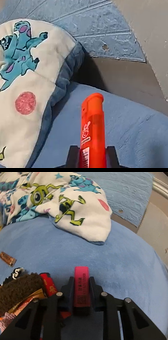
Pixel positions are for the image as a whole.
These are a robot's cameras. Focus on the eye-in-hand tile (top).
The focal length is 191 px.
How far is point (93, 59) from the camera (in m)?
0.619
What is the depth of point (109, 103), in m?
0.373
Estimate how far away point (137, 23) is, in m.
0.334
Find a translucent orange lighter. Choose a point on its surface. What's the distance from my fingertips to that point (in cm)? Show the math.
Where the fingertips would meet: pixel (92, 152), depth: about 12.9 cm
Translucent orange lighter: pixel (92, 135), depth: about 12.2 cm
Ahead = object depth - fingertip depth = 12.2 - 12.9 = -0.7 cm
Right of the fingertips: about -0.1 cm
Down from the fingertips: about -1.4 cm
Straight-line distance = sqrt(ahead^2 + right^2 + down^2) = sqrt((-0.7)^2 + (-0.1)^2 + (-1.4)^2) = 1.6 cm
